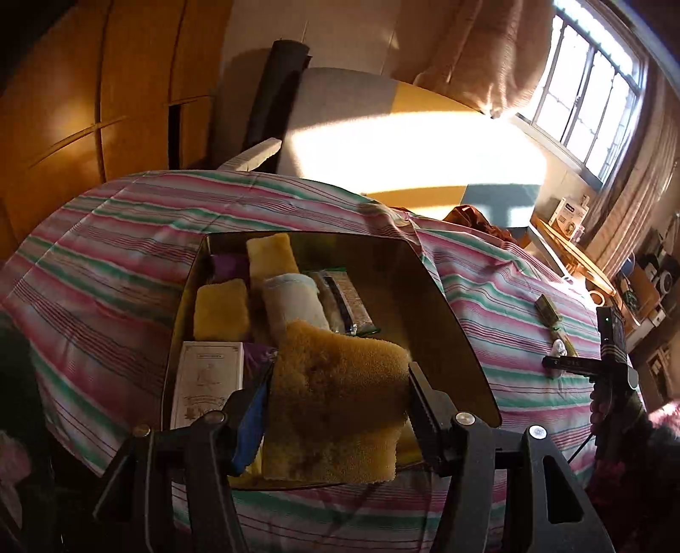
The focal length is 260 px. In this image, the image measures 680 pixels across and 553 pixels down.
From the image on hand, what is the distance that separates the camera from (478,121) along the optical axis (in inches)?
29.78

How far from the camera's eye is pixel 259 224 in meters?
0.41

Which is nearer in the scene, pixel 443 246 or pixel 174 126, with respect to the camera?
pixel 443 246

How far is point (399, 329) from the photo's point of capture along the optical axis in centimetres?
31.2

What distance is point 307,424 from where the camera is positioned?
0.10 meters

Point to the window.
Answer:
(595, 98)

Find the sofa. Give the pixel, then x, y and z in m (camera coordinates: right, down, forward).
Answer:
(408, 145), at (0.269, -0.581, 0.848)

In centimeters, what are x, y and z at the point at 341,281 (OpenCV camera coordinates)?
(0.4, -1.9, 31.4)

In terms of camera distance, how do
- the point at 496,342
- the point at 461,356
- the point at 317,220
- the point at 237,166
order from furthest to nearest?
1. the point at 237,166
2. the point at 317,220
3. the point at 496,342
4. the point at 461,356

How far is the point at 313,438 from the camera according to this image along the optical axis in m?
0.09

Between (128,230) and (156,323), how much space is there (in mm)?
237

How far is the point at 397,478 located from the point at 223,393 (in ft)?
0.53

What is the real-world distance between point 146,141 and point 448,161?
1174 mm

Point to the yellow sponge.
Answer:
[336, 404]

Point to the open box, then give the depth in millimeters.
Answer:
(446,323), 278 millimeters

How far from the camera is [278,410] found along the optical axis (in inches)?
3.76

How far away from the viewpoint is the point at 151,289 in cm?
27.1

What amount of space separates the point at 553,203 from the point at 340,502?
1.76 meters

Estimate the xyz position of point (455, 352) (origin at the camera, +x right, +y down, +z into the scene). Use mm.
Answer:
(128, 59, 261)

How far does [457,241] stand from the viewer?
489mm

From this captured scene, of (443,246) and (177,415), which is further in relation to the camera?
(443,246)
